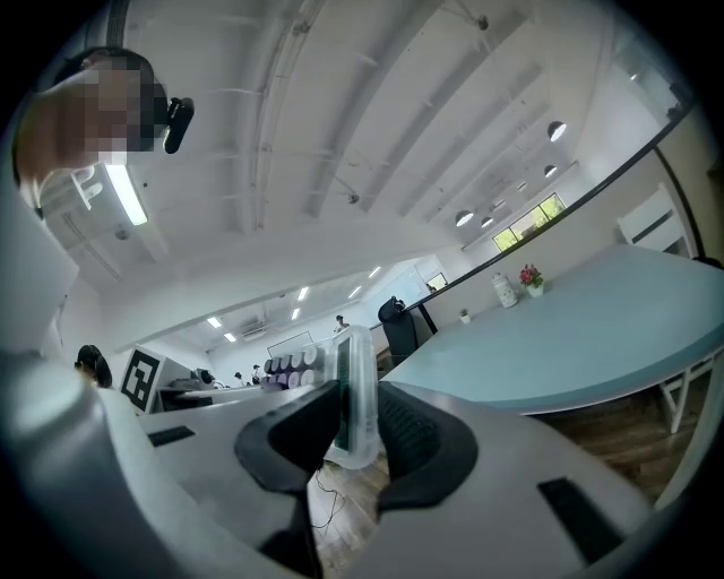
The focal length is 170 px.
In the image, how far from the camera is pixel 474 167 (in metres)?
3.56

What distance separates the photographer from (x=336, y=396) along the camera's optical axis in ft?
0.31

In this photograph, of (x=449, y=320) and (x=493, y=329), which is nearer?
(x=493, y=329)

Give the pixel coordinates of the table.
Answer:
[587, 329]

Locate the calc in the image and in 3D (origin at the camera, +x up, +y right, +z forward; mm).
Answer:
(353, 389), at (-58, -5, 96)

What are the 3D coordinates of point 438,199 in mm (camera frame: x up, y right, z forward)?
(2816, 2259, 4442)

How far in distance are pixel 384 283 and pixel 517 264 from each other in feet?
15.98

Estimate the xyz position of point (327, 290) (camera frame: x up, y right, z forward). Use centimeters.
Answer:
(12.6, -107.5, 518.6)

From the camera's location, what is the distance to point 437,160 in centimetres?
319.0

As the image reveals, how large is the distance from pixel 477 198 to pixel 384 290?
449.0 centimetres

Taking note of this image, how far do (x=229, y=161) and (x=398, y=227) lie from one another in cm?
399.2

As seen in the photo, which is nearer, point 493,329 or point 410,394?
point 410,394

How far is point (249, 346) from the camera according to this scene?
497.3cm

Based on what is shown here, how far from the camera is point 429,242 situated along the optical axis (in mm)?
4891

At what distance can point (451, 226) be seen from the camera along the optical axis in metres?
5.58

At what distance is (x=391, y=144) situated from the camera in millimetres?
2575

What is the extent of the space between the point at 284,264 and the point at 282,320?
3.50 meters

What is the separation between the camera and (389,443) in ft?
0.25

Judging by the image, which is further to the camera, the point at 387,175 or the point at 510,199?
the point at 510,199
